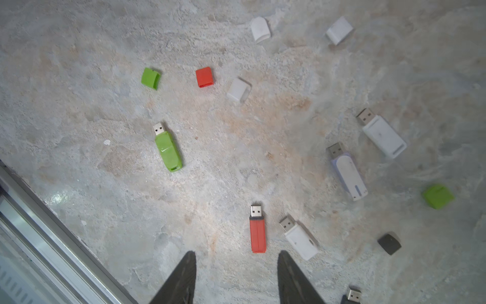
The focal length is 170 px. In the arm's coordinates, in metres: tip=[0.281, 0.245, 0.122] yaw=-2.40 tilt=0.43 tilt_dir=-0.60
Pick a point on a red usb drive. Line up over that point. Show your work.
Red usb drive: pixel (257, 232)
Going straight down, the gripper lands at: (246, 201)
Error right in the image ≈ 0.013 m
Error up in the image ≈ -0.031 m
Image right, in the arm's axes = (cos(yaw), sin(yaw)) = (cos(-2.40), sin(-2.40)) = (-0.737, -0.675)
Image up, in the arm's axes = (-sin(yaw), cos(yaw)) = (0.675, -0.737)
Move = error right × image right + error up × image up = 0.013 × (-0.737, -0.675) + (-0.031) × (0.675, -0.737) = (-0.031, 0.014) m
Goal = tip + move = (0.281, 0.245) + (-0.031, 0.014) = (0.250, 0.259) m
Distance to move = √((-0.031)² + 0.014²) = 0.034 m
Already lined up (within 0.02 m)? 0.034 ≥ 0.02, so no
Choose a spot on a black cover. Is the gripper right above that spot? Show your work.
Black cover: pixel (389, 244)
Going straight down, the gripper lands at: (246, 201)
Error right in the image ≈ 0.154 m
Error up in the image ≈ -0.036 m
Image right, in the arm's axes = (cos(yaw), sin(yaw)) = (cos(-2.40), sin(-2.40)) = (-0.737, -0.675)
Image up, in the arm's axes = (-sin(yaw), cos(yaw)) = (0.675, -0.737)
Move = error right × image right + error up × image up = 0.154 × (-0.737, -0.675) + (-0.036) × (0.675, -0.737) = (-0.138, -0.077) m
Goal = tip + move = (0.281, 0.245) + (-0.138, -0.077) = (0.143, 0.168) m
Distance to move = √((-0.138)² + (-0.077)²) = 0.158 m
Lined up (within 0.02 m)? 0.158 ≥ 0.02, so no
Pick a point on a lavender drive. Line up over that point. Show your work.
Lavender drive: pixel (346, 173)
Going straight down, the gripper lands at: (246, 201)
Error right in the image ≈ 0.105 m
Error up in the image ≈ 0.035 m
Image right, in the arm's axes = (cos(yaw), sin(yaw)) = (cos(-2.40), sin(-2.40)) = (-0.737, -0.675)
Image up, in the arm's axes = (-sin(yaw), cos(yaw)) = (0.675, -0.737)
Move = error right × image right + error up × image up = 0.105 × (-0.737, -0.675) + 0.035 × (0.675, -0.737) = (-0.054, -0.097) m
Goal = tip + move = (0.281, 0.245) + (-0.054, -0.097) = (0.227, 0.148) m
Distance to move = √((-0.054)² + (-0.097)²) = 0.111 m
Already lined up (within 0.02 m)? 0.111 ≥ 0.02, so no
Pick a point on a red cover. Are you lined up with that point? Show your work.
Red cover: pixel (204, 76)
Going straight down, the gripper lands at: (246, 201)
Error right in the image ≈ -0.048 m
Error up in the image ≈ 0.134 m
Image right, in the arm's axes = (cos(yaw), sin(yaw)) = (cos(-2.40), sin(-2.40)) = (-0.737, -0.675)
Image up, in the arm's axes = (-sin(yaw), cos(yaw)) = (0.675, -0.737)
Move = error right × image right + error up × image up = -0.048 × (-0.737, -0.675) + 0.134 × (0.675, -0.737) = (0.126, -0.066) m
Goal = tip + move = (0.281, 0.245) + (0.126, -0.066) = (0.407, 0.179) m
Distance to move = √(0.126² + (-0.066)²) = 0.142 m
Lined up (within 0.02 m)? 0.142 ≥ 0.02, so no
